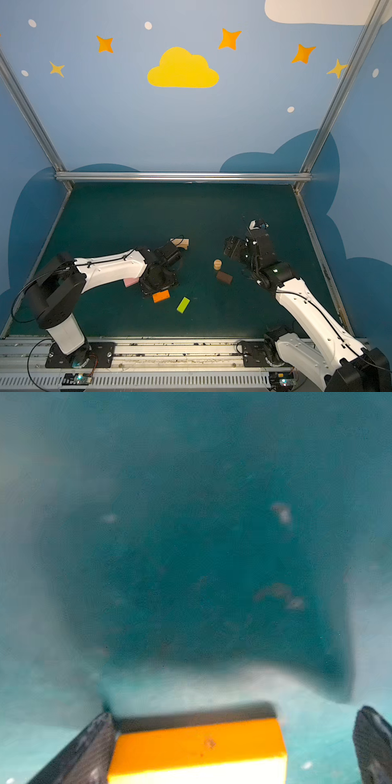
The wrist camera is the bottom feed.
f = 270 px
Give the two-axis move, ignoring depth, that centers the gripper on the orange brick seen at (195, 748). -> Left 1.2 cm and down 0.4 cm
